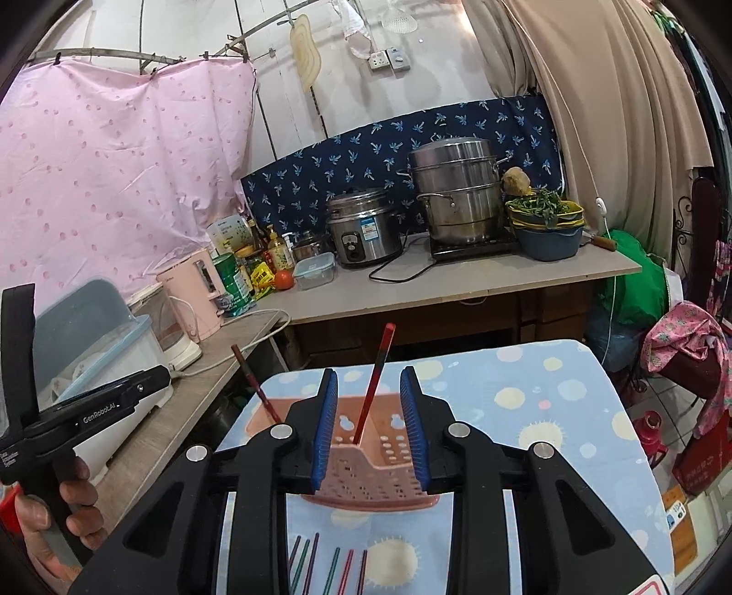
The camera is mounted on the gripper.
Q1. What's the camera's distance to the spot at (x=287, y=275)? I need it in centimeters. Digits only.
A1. 102.0

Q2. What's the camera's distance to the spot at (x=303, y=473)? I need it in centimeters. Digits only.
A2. 6.5

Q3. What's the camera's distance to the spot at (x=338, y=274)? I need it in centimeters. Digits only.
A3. 102.2

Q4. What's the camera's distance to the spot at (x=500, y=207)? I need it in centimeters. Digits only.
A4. 78.6

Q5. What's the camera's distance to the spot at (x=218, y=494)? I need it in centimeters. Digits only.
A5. 6.1

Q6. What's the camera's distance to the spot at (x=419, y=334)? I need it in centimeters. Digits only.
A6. 84.4

